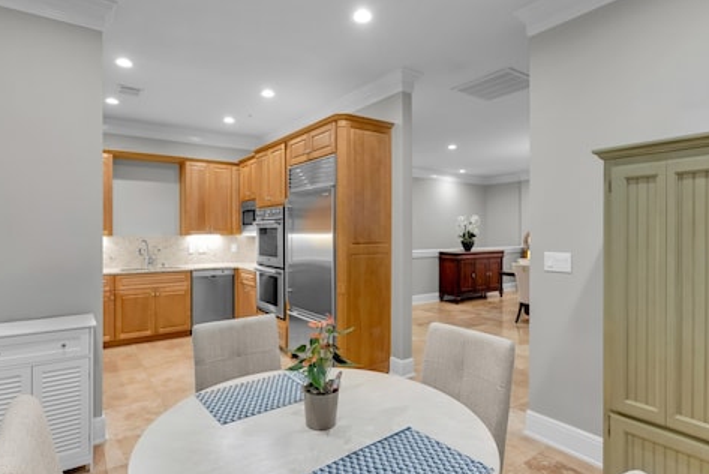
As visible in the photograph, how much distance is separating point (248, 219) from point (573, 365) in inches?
178

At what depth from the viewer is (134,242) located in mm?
5698

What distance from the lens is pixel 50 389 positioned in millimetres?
2271

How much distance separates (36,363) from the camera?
2230 millimetres

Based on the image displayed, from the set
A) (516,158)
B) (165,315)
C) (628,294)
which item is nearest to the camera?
(628,294)

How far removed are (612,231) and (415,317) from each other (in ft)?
17.2

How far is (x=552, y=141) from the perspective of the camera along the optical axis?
2785 mm

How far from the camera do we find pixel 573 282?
8.78 feet

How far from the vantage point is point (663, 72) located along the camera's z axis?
2293mm

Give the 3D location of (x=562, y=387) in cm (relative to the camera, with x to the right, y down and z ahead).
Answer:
(135, 98, 273)

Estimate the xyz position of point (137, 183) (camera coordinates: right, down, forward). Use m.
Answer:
(-3.07, -0.75, 5.66)

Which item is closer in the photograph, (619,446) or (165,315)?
(619,446)

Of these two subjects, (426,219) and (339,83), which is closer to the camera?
(339,83)

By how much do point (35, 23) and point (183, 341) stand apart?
12.7 feet

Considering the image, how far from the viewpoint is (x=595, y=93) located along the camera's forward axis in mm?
2565

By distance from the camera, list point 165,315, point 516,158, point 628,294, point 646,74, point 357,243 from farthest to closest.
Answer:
point 516,158, point 165,315, point 357,243, point 646,74, point 628,294

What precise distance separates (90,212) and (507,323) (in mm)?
5822

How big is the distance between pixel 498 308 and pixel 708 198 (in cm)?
645

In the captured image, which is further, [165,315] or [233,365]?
[165,315]

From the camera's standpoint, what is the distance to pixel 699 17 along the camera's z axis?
2169 millimetres

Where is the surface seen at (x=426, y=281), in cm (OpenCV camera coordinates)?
(150, 93, 873)

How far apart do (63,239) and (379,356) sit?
2766 mm

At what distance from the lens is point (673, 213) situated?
179 centimetres
